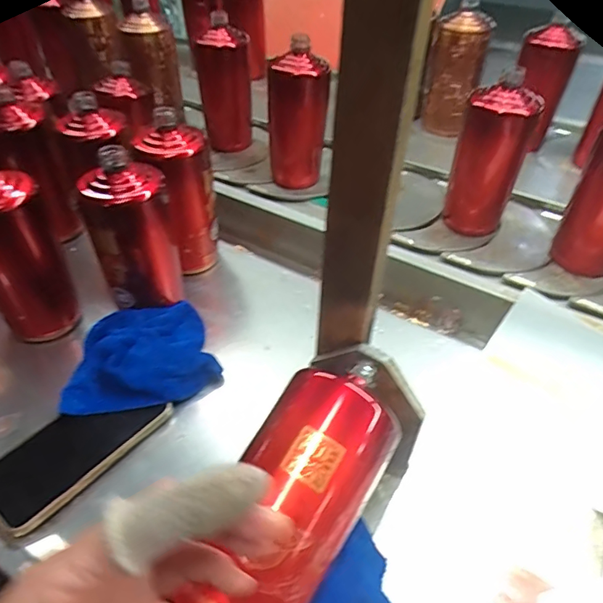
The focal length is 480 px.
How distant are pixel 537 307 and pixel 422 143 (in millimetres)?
363

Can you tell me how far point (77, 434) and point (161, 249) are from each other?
0.671 feet

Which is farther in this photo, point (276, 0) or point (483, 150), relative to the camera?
point (276, 0)

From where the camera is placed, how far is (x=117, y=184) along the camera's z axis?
0.442 metres

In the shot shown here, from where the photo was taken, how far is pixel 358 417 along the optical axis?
12.20 inches

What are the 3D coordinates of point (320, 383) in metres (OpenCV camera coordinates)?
(0.013, 0.056, 0.325)

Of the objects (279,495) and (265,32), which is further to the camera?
(265,32)

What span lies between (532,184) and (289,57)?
1.276 feet

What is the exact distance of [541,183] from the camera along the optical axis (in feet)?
2.292

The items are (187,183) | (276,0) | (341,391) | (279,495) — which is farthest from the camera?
(276,0)

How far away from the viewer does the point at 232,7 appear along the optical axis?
81.8 centimetres

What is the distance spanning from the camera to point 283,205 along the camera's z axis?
0.704m

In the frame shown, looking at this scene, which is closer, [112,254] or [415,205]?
[112,254]

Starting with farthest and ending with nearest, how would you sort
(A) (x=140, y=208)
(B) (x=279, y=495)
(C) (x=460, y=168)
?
(C) (x=460, y=168) → (A) (x=140, y=208) → (B) (x=279, y=495)

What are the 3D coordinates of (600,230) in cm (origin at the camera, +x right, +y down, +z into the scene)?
(33.2, -7.9, 53.1)

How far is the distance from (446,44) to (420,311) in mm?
399

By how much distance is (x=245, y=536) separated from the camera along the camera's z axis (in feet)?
0.631

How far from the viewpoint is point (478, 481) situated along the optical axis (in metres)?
0.412

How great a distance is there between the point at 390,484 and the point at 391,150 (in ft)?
0.932

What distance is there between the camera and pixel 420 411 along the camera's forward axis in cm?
35.9

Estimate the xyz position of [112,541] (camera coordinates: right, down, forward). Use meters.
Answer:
(-0.068, 0.086, 0.171)

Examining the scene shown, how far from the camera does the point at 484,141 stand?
0.550 m

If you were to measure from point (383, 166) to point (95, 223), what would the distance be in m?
0.298
